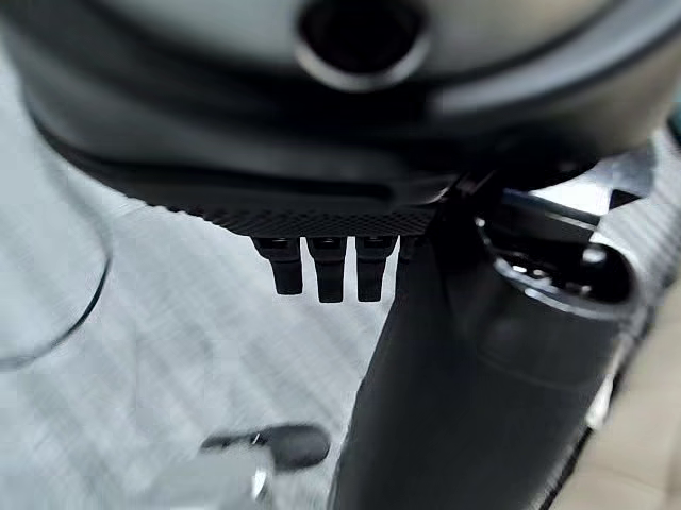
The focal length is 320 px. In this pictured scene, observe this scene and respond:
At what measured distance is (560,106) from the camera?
0.159 ft

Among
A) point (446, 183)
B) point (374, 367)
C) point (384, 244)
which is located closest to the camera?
point (446, 183)

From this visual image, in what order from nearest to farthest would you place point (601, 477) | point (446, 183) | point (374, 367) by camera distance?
1. point (446, 183)
2. point (374, 367)
3. point (601, 477)

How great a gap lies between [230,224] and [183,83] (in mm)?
43

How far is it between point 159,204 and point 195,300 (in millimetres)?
582

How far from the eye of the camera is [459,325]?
0.06 meters

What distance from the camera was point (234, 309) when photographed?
1.953 feet

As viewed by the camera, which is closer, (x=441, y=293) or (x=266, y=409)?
(x=441, y=293)

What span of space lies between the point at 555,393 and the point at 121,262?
2.304 feet

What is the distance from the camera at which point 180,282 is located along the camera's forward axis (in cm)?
59.4

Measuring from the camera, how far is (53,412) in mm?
512

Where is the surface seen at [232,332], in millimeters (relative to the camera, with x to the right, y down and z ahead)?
(-225, 117, 585)

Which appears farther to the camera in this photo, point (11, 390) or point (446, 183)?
point (11, 390)

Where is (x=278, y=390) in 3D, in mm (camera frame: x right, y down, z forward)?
(-138, 216, 569)

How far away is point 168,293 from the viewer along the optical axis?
0.59 m

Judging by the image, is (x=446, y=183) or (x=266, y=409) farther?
(x=266, y=409)

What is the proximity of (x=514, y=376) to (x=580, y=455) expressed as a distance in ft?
2.22

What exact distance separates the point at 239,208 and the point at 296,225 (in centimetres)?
1.9

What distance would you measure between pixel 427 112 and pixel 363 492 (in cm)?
9.2

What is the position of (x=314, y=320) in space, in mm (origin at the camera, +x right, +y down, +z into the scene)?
(-80, 100, 612)

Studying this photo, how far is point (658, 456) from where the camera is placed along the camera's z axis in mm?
453

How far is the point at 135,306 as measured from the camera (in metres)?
0.57

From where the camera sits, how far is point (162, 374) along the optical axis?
0.55 meters
